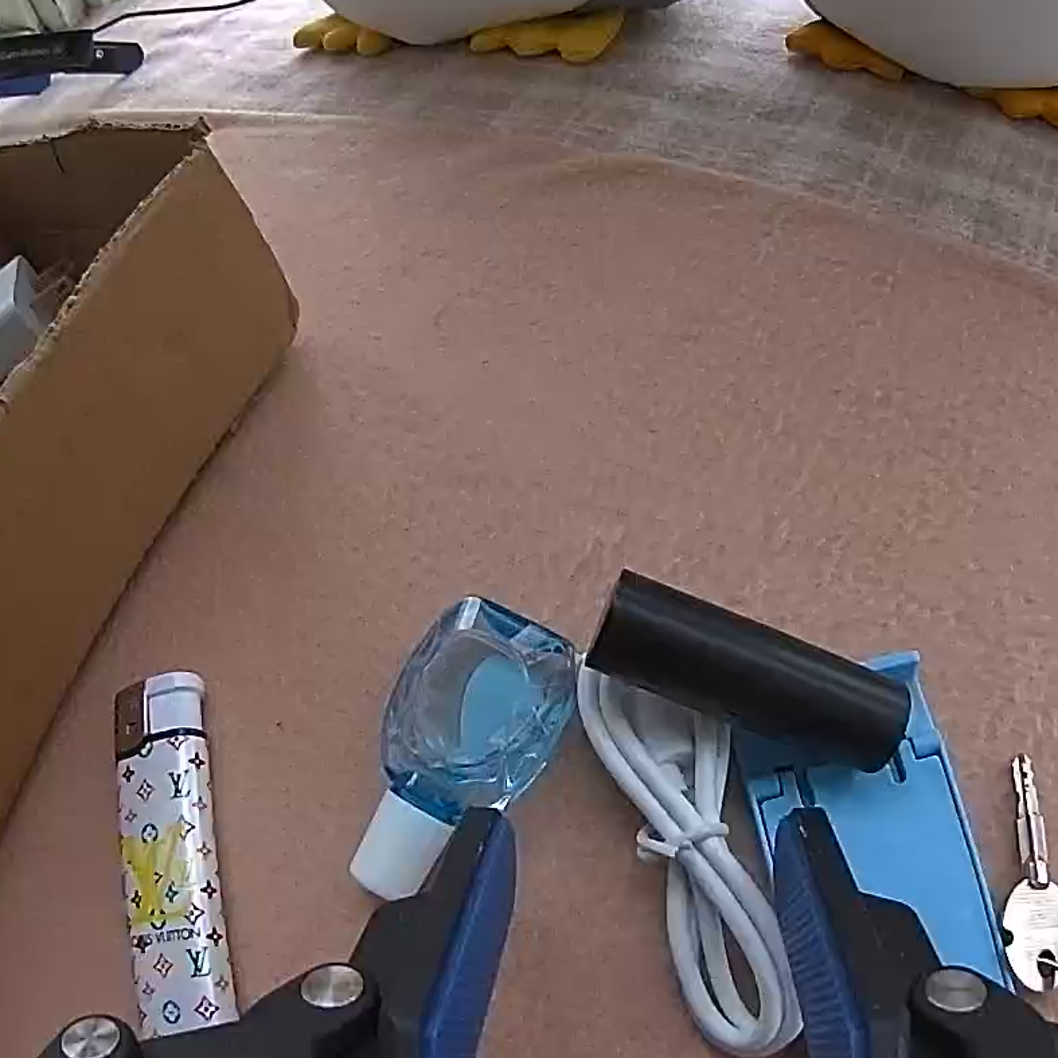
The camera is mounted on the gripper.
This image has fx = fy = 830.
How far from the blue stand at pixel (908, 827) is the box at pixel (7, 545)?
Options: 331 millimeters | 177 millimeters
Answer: 177 millimeters
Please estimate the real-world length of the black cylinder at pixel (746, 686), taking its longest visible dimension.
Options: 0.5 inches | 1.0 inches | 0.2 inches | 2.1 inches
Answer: 2.1 inches
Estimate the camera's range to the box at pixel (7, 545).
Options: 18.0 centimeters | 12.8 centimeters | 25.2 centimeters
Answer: 12.8 centimeters
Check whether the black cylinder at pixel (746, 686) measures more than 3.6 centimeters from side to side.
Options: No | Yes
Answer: No
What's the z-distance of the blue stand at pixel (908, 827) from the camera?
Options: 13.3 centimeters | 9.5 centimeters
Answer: 13.3 centimeters
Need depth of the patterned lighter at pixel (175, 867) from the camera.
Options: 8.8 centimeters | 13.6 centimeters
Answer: 13.6 centimeters
